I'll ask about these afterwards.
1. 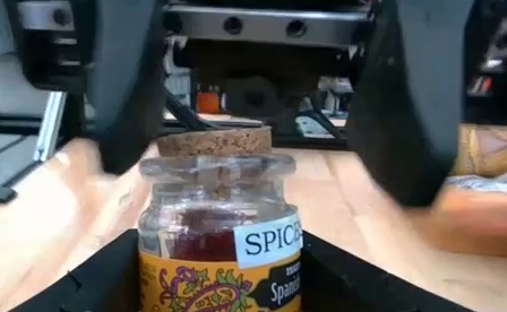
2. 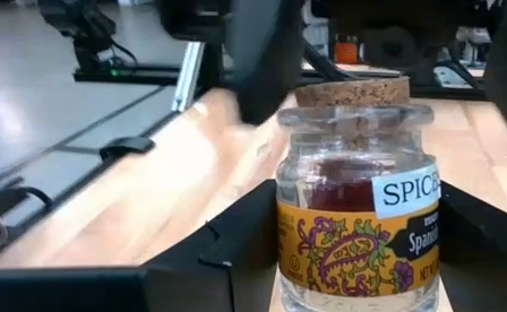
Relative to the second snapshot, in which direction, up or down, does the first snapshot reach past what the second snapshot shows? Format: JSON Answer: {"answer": "up"}
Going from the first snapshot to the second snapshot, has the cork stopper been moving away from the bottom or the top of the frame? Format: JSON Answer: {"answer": "the bottom"}
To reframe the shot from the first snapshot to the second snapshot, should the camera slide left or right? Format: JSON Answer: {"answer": "left"}
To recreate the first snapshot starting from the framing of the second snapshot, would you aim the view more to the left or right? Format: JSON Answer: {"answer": "right"}
